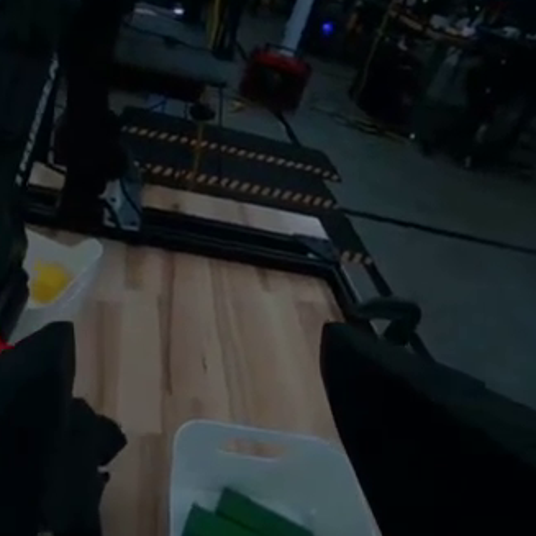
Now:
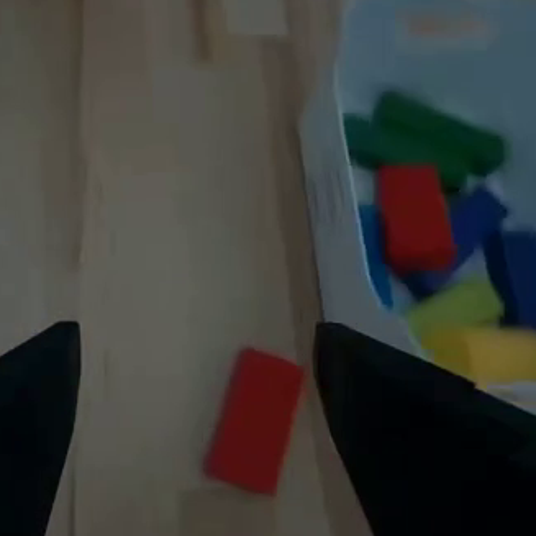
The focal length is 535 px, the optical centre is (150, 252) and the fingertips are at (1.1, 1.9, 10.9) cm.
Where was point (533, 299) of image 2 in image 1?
out of view
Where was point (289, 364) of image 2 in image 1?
out of view
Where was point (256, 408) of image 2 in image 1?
out of view
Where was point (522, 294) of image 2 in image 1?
out of view
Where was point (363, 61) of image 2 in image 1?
[202, 462]
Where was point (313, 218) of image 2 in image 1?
out of view
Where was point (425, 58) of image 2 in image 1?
[247, 464]
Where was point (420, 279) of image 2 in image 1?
out of view
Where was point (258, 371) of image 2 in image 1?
out of view
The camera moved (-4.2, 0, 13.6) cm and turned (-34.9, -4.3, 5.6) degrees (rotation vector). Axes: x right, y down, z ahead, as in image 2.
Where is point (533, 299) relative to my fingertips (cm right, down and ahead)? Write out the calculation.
Match in image 1: out of view, so can't triangulate
Estimated depth ~ 27.4 cm
Right of the camera ~ 19.8 cm
Down from the camera ~ 2.4 cm
Offset = (right, down, depth) - fingertips = (19.8, 2.4, 27.4) - (1.1, 1.9, 10.9) = (18.7, 0.5, 16.5) cm
Would closing now pinch that exact spot? no
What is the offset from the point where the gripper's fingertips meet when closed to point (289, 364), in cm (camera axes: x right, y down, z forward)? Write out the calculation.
Match in image 1: out of view, so can't triangulate
Estimated depth ~ 25.3 cm
Right of the camera = (x - centre x) * depth / focal length = (289 - 150) * 25.3 / 535 = 6.6 cm
Down from the camera = (y - centre y) * depth / focal length = (364 - 252) * 25.3 / 535 = 5.3 cm
Offset = (right, down, depth) - fingertips = (6.6, 5.3, 25.3) - (1.1, 1.9, 10.9) = (5.5, 3.4, 14.4) cm
Would closing now pinch that exact spot? no
